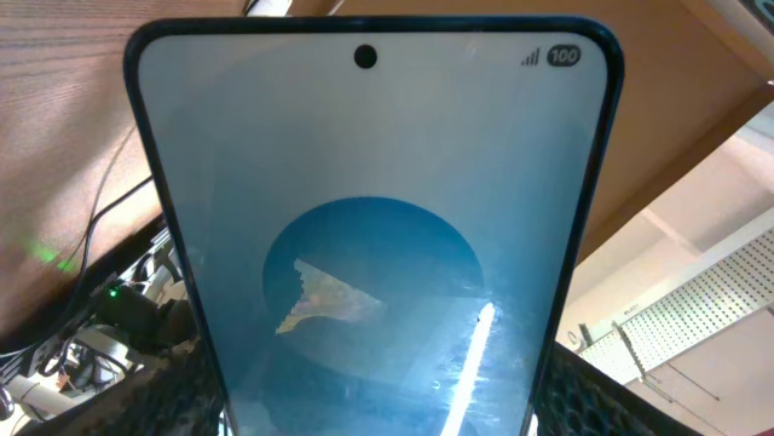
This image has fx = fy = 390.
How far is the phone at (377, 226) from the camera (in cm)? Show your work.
Physical size ≈ 7.7 cm
Edges: (169, 226), (583, 226)
Size in pixels = 583 − 169 = 414 px
Distance from the camera = focal length × physical size ÷ size in pixels = 390 × 7.7 ÷ 414 = 7.3 cm
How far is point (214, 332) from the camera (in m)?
0.085
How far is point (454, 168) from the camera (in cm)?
6.8
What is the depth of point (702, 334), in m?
2.020
